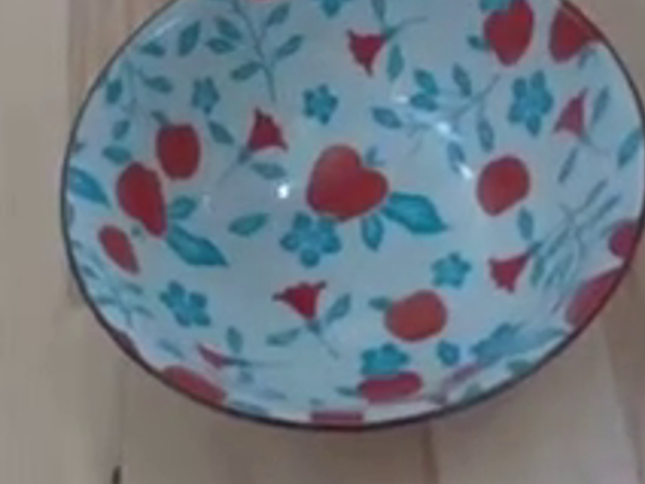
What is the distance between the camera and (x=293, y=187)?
0.26m

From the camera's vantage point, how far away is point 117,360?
252 millimetres

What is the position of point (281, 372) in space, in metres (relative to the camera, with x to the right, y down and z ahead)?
(-0.010, 0.031, 0.229)

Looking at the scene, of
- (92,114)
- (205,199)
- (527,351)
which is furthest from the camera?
(205,199)

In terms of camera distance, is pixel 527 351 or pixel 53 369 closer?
pixel 527 351

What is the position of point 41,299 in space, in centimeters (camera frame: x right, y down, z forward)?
(-7.6, 1.5, 26.2)

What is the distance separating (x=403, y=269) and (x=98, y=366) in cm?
8.1

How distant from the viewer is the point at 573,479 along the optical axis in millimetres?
229

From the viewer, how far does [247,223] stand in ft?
0.83

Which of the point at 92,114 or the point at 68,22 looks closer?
the point at 92,114

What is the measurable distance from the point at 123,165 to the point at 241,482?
0.08m

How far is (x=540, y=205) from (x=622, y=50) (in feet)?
0.25

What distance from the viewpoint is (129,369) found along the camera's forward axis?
0.25 m

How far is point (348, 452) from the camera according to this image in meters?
0.24

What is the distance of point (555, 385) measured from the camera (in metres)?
0.24

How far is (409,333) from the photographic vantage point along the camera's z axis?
237 millimetres

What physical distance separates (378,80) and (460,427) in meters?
0.09

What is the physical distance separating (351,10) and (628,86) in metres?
0.07

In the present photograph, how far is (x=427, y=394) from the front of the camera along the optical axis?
20.5 cm

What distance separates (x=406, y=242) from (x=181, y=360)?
0.238 feet

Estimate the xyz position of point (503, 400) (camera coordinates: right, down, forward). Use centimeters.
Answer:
(4.2, 3.8, 24.0)

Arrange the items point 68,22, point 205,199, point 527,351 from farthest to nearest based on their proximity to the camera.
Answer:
point 68,22 > point 205,199 > point 527,351

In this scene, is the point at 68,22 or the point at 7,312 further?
the point at 68,22
